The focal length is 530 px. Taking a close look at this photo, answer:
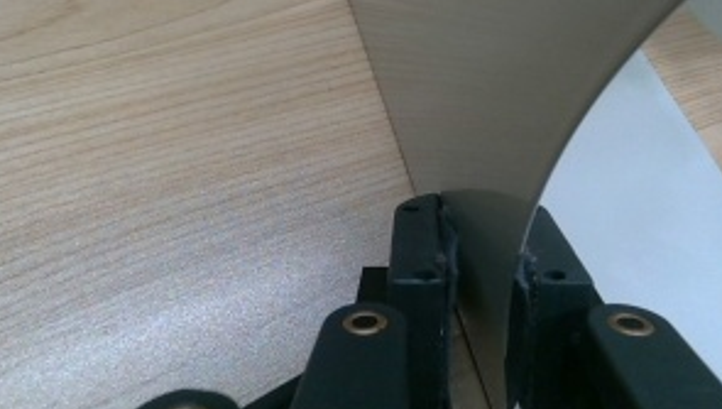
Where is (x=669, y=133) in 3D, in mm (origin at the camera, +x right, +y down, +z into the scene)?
(86, -20, 140)

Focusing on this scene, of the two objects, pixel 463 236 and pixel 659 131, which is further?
pixel 659 131

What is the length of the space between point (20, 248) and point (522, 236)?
0.096 meters

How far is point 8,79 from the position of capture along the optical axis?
13.1cm

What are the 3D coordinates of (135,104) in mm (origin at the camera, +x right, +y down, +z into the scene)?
(-52, -23, 130)

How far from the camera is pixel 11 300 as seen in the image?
104 millimetres

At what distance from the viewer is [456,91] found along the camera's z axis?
83 mm

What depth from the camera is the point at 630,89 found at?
14.8 cm

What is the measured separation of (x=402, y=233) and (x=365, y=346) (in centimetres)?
2.4

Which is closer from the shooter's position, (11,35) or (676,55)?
(11,35)

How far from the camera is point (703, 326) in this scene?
0.361 ft

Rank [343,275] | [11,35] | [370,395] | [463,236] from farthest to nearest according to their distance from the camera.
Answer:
[11,35] > [343,275] > [463,236] > [370,395]

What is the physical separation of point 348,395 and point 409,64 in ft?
0.213

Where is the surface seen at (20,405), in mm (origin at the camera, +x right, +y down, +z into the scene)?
(-57, 34, 95)

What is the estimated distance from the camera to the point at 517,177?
0.226 feet

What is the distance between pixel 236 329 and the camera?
0.341 feet

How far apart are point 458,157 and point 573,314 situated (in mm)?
30

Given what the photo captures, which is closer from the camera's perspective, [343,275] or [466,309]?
[466,309]

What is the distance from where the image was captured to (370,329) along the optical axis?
0.222ft

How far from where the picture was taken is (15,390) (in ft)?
0.314

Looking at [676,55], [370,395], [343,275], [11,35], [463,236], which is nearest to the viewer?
[370,395]

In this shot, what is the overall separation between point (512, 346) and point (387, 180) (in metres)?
0.057

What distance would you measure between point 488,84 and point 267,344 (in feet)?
0.208
